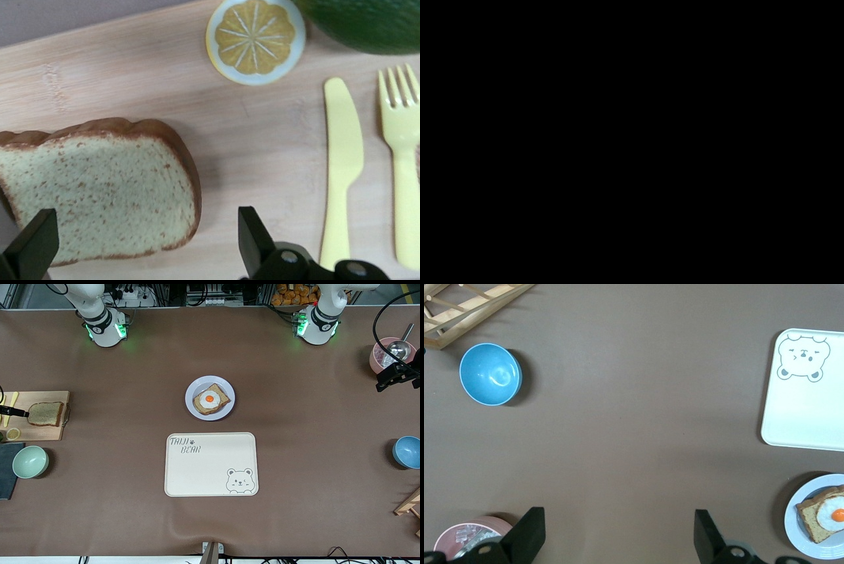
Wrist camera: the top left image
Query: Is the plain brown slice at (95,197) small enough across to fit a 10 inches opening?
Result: Yes.
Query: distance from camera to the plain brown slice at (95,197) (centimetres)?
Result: 22.3 centimetres.
